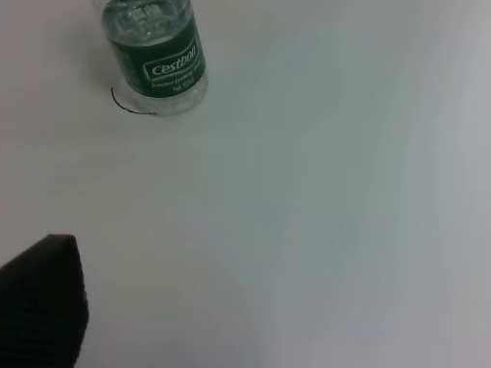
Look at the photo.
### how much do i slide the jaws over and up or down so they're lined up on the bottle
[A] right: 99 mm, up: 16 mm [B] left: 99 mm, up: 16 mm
[B] left: 99 mm, up: 16 mm

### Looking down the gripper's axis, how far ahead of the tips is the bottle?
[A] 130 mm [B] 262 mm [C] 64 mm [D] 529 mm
[B] 262 mm

